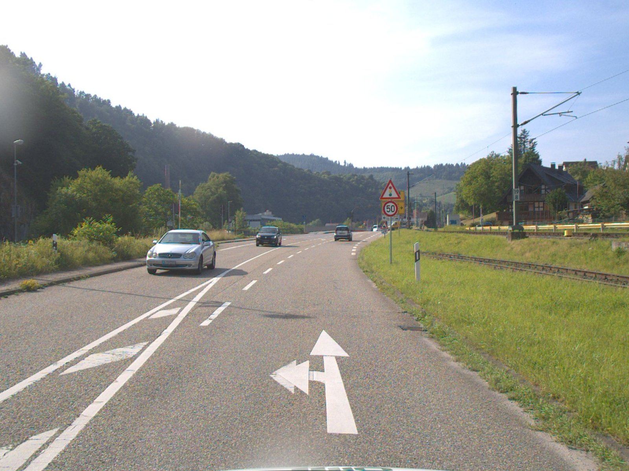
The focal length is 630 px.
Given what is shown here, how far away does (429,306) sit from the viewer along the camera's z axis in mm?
11050

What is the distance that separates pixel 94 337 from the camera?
26.8 ft

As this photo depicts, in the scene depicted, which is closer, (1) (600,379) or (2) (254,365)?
(1) (600,379)

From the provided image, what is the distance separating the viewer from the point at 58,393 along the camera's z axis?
5524 millimetres

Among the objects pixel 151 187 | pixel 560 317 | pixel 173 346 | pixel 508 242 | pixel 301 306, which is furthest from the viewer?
pixel 151 187

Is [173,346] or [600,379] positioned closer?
[600,379]

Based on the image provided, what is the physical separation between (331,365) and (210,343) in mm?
1866

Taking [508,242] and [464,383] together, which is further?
[508,242]

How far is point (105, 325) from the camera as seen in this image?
920 cm

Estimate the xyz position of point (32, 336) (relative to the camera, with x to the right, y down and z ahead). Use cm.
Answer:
(-366, 126, 821)

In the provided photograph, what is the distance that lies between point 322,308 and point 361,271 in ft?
33.9

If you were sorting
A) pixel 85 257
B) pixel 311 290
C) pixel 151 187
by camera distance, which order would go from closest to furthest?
pixel 311 290 < pixel 85 257 < pixel 151 187

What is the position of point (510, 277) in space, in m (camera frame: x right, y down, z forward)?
(4.63, 0.94, 15.04)

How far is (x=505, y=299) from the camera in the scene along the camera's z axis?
11.8 m

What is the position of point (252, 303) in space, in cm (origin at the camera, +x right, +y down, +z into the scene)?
(-117, 124, 1203)

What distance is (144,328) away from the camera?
890cm

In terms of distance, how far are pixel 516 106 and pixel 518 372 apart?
98.1ft

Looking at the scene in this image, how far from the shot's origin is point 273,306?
11723 millimetres

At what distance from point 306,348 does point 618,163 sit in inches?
2136

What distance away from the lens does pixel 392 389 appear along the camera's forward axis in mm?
5892

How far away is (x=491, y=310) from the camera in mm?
9385

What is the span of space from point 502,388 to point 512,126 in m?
30.0

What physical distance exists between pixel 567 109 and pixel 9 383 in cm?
3349
